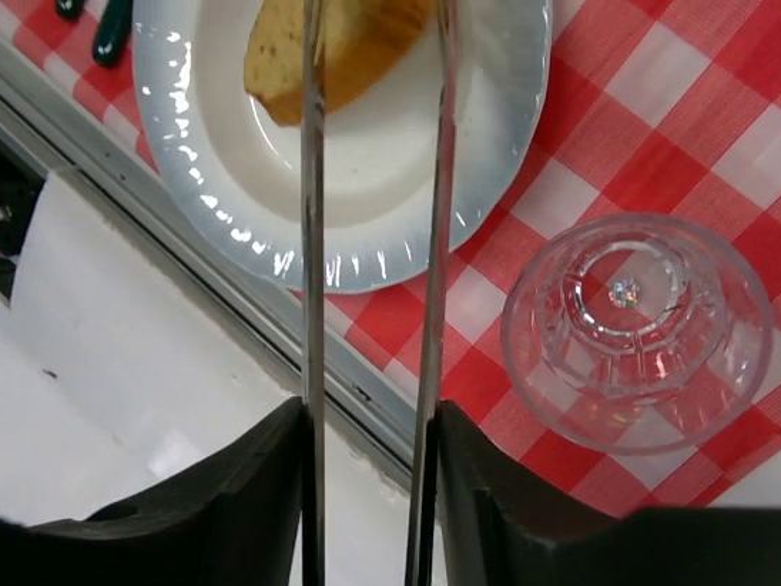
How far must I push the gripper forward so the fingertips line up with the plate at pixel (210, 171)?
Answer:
About 0.170 m along the axis.
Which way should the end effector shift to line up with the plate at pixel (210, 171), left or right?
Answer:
Confirmed: left.
